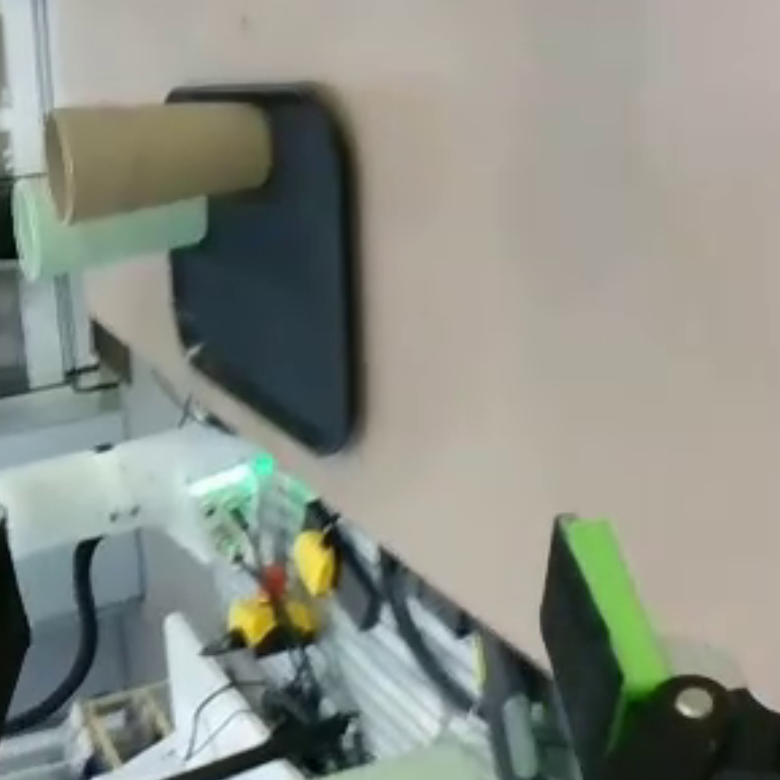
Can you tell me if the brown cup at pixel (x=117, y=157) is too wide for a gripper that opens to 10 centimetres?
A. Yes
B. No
B
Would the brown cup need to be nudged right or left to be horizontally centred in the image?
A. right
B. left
A
